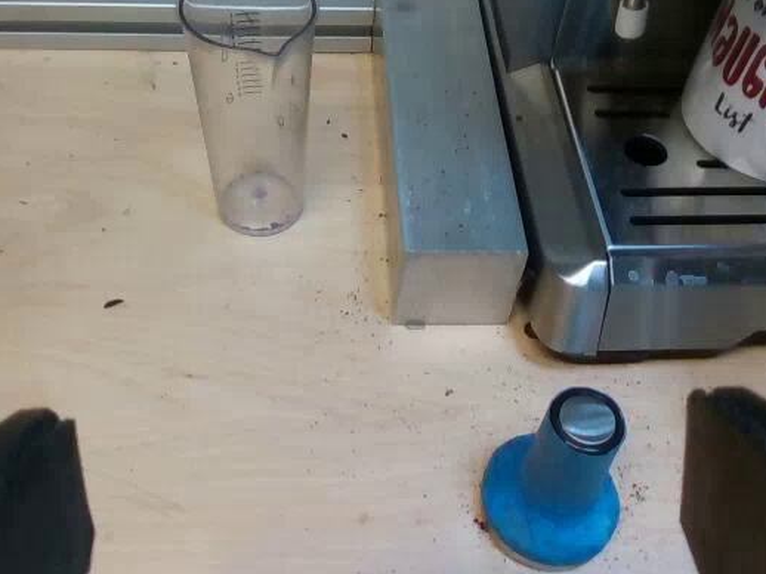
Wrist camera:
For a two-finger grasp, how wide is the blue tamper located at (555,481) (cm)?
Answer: around 5 cm
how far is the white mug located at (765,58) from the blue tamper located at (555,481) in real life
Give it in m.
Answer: around 0.18 m
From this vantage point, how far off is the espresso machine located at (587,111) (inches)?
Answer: around 16 in
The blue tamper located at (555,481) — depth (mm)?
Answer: around 294 mm
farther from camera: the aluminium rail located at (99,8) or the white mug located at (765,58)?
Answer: the aluminium rail
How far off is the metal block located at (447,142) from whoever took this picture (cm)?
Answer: around 38 cm
